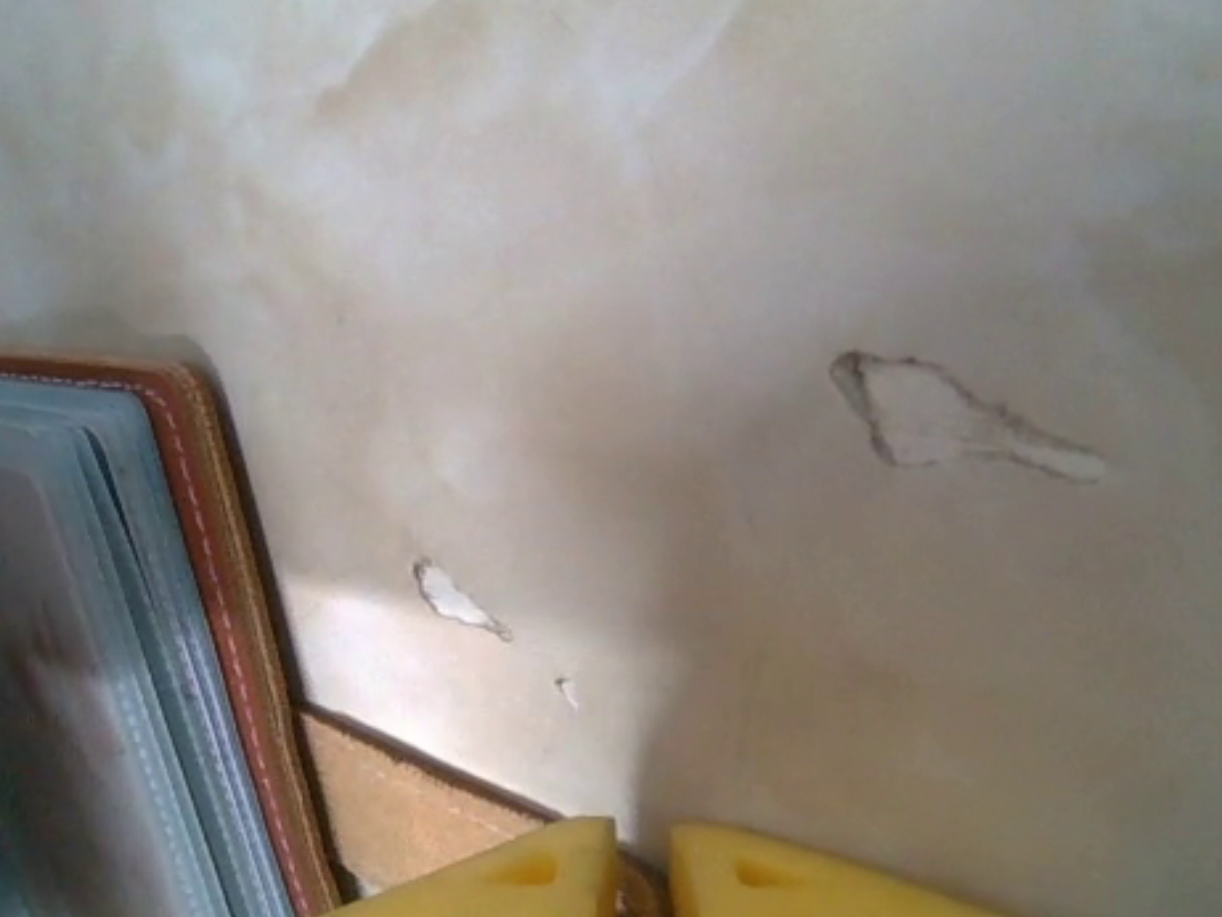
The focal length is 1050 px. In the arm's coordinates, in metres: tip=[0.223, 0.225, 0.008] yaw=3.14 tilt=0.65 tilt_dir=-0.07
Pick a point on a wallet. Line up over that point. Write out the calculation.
Wallet: pixel (51, 746)
Where the gripper would land: (656, 866)
Offset right in the image: about -0.079 m
Offset up in the image: about -0.012 m (as if seen from straight overhead; perspective puts the point's pixel above the landing spot)
Image right, in the arm's axes = (cos(yaw), sin(yaw)) = (cos(3.14), sin(3.14)) = (-1.000, 0.002)
Image up, in the arm's axes = (-sin(yaw), cos(yaw)) = (-0.002, -1.000)
Move = offset right * image right + offset up * image up = -0.079 * (-1.000, 0.002) + (-0.012) * (-0.002, -1.000) = (0.079, 0.012) m
Goal = tip + move = (0.223, 0.225) + (0.079, 0.012) = (0.302, 0.237) m
Length of the move = sqrt(0.079^2 + 0.012^2) = 0.080 m
Lined up before the move (within 0.02 m)? 0.080 >= 0.02, so no
